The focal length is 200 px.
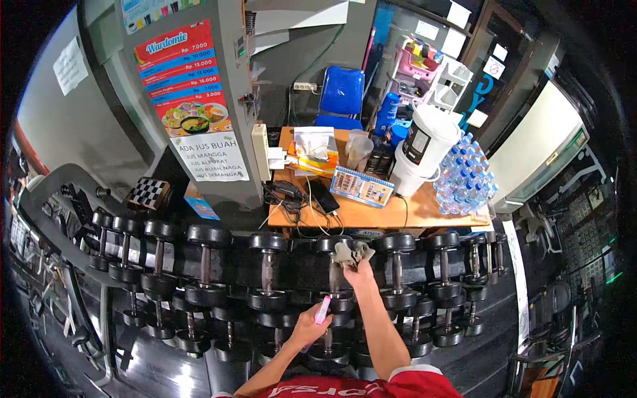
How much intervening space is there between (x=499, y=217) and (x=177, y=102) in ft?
9.16

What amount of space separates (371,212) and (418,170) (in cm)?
26.1

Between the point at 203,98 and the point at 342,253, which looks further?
the point at 342,253

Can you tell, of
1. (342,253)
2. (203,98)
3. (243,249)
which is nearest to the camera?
(203,98)

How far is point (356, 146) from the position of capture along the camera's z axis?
84.1 cm

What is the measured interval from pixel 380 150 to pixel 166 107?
31.07 inches

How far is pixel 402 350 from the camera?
13.50 inches

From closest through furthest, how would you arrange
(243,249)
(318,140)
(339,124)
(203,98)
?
(203,98) → (243,249) → (318,140) → (339,124)

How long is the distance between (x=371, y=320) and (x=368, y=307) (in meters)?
0.04

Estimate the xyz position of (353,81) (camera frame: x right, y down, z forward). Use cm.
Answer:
(29.1, -101.9, 145.8)

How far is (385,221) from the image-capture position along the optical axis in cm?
81.7

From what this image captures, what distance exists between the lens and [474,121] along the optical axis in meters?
1.82

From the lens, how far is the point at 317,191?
936 mm

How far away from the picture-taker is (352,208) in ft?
2.72

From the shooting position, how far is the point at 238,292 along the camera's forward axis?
629 mm

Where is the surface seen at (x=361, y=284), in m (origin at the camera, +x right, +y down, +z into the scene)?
(0.105, 0.194, 0.458)

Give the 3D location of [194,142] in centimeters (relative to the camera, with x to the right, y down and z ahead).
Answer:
(-35.0, -17.5, 47.9)

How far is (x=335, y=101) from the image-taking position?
5.287 ft

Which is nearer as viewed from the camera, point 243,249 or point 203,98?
point 203,98

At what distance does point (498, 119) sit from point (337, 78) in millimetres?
2252

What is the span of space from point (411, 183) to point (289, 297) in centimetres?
66.3

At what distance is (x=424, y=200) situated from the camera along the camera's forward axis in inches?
36.29

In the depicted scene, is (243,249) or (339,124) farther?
(339,124)
